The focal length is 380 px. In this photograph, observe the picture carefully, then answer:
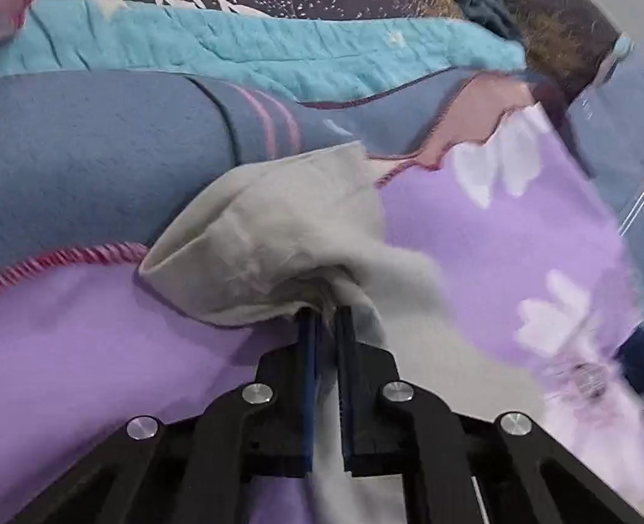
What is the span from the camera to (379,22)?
259 mm

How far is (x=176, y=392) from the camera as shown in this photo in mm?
84

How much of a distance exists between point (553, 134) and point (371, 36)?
25.1 cm

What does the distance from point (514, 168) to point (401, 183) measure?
193 millimetres

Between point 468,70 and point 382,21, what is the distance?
8.7 cm

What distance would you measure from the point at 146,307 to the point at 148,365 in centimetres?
1.5

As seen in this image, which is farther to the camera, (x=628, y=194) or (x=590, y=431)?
(x=628, y=194)

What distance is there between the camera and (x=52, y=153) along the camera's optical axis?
72 millimetres

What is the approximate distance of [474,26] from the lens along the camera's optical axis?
335 millimetres

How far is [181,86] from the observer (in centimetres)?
10.8

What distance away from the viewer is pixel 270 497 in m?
0.091

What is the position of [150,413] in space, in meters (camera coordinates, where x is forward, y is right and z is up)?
(0.077, -0.039, -0.036)

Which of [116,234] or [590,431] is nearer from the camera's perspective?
[116,234]

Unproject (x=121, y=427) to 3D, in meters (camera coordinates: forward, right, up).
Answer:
(0.066, -0.041, -0.035)

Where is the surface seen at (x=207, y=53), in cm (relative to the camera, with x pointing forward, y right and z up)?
(14.1, -5.0, 8.9)

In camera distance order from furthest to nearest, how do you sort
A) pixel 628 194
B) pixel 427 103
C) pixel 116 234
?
pixel 628 194 > pixel 427 103 > pixel 116 234

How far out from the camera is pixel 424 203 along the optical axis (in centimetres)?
19.8

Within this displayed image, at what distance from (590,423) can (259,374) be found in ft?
0.835

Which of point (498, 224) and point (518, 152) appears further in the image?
point (518, 152)

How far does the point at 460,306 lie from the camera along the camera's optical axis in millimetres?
183

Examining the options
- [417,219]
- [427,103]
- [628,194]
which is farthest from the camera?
[628,194]

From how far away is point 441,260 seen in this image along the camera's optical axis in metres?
0.190

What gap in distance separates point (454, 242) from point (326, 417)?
140mm
